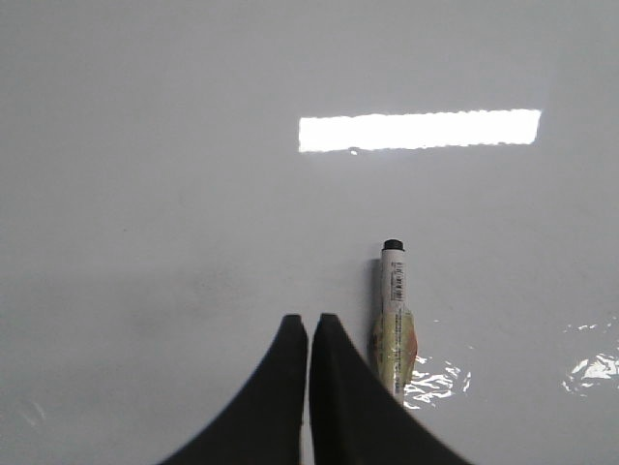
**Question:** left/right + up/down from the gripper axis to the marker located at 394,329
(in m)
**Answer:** 0.056 meters right / 0.104 meters down.

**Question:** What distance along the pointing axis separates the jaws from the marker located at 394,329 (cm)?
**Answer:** Around 16.0 centimeters.

